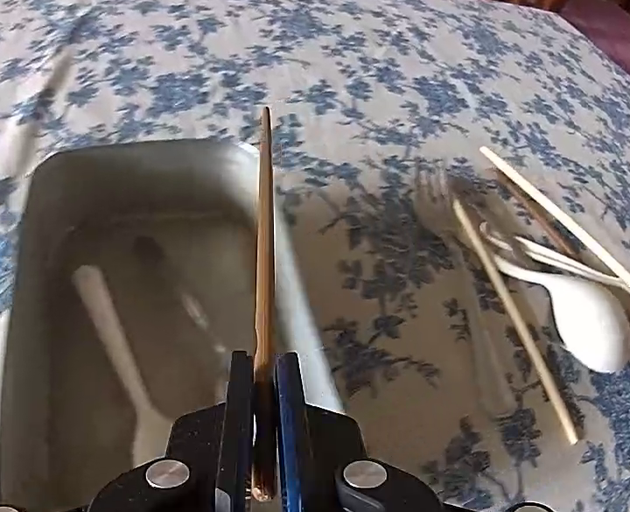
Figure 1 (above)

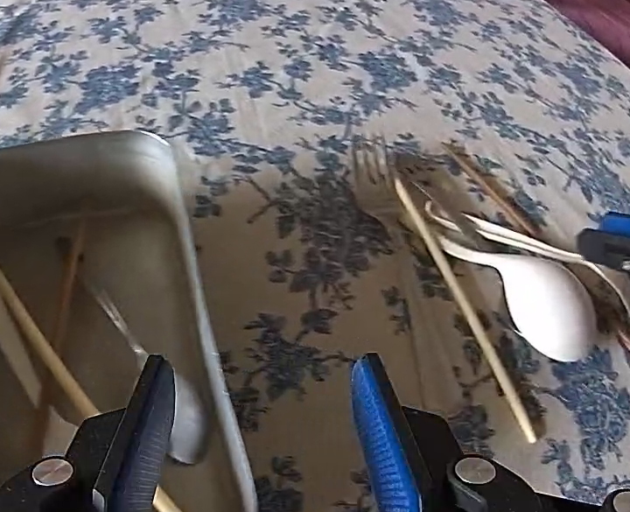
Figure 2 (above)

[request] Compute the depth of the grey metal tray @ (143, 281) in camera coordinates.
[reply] 26.0 cm
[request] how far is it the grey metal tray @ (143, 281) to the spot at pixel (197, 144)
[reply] 11.9 cm
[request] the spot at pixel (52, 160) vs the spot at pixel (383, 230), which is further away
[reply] the spot at pixel (383, 230)
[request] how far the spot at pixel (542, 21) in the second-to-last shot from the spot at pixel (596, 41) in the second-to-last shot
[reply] 33.1 cm
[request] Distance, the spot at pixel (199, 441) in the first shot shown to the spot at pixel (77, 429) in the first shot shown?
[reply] 16.1 cm
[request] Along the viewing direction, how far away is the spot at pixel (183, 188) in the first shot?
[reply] 29.7 cm
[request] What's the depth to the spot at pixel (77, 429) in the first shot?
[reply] 21.4 cm
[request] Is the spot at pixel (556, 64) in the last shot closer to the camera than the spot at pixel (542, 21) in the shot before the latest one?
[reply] yes
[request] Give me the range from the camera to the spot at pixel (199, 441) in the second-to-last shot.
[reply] 8.6 cm
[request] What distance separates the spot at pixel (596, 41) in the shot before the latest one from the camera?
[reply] 91.4 cm
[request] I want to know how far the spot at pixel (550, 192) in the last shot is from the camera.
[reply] 35.8 cm
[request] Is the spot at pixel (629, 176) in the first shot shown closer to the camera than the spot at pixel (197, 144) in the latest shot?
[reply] no
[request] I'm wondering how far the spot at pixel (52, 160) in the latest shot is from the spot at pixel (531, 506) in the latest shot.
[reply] 26.1 cm
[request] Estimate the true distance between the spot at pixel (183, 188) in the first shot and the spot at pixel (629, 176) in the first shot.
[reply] 39.3 cm
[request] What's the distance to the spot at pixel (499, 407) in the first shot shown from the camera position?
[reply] 25.9 cm
